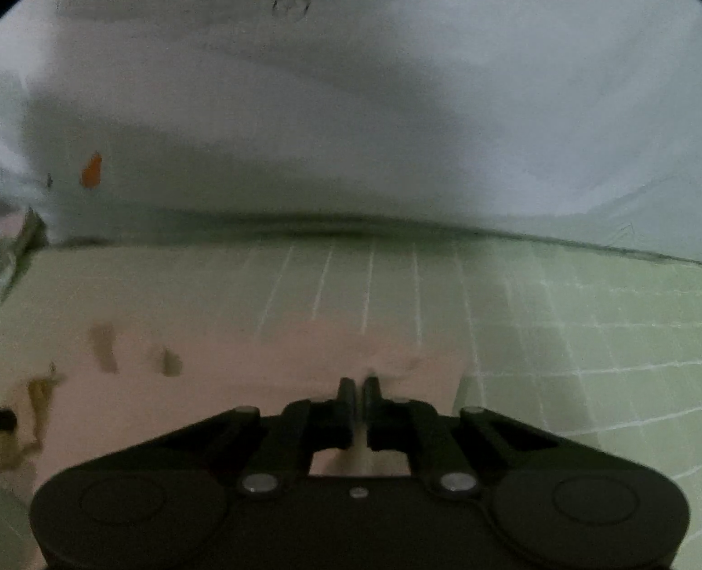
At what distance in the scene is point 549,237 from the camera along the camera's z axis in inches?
11.28

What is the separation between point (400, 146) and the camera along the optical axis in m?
0.253

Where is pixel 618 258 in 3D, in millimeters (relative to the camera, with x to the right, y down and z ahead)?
(285, -33, 276)

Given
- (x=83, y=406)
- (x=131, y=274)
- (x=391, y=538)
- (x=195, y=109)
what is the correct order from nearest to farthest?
(x=391, y=538) → (x=83, y=406) → (x=195, y=109) → (x=131, y=274)

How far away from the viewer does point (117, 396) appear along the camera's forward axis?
7.45 inches

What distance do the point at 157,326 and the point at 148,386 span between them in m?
0.065

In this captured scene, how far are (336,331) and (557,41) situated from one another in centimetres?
28.5

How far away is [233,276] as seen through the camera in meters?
0.291

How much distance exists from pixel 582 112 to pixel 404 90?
15.2cm

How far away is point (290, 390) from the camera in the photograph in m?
0.177

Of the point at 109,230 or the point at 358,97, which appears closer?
the point at 358,97

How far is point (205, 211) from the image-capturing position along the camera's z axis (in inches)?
12.42

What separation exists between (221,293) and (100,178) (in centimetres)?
21.6

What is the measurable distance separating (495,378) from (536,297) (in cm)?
9.4

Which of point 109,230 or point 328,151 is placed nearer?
point 328,151

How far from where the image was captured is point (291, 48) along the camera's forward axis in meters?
0.211

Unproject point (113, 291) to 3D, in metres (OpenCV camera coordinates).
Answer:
(-0.252, 0.003, 0.291)

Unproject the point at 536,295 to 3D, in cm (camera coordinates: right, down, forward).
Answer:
(15.1, 0.7, 24.4)

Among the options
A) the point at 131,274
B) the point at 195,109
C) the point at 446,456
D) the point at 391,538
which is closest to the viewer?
the point at 391,538

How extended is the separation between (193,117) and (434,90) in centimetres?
20.3

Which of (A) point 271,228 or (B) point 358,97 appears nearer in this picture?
(B) point 358,97

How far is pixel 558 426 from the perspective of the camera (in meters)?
0.156

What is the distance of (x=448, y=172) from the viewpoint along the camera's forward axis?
26.1 cm
